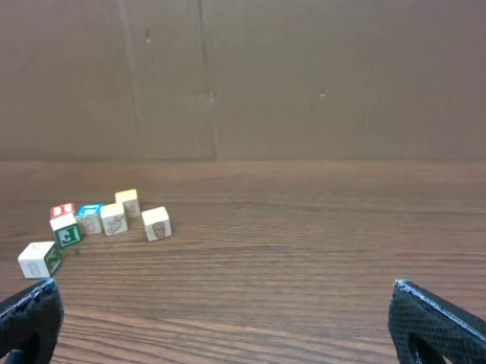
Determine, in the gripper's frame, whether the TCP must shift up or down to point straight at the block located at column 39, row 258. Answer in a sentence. Move the gripper down.
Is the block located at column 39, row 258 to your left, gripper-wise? yes
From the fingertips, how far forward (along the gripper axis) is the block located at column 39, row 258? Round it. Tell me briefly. About 9 in.
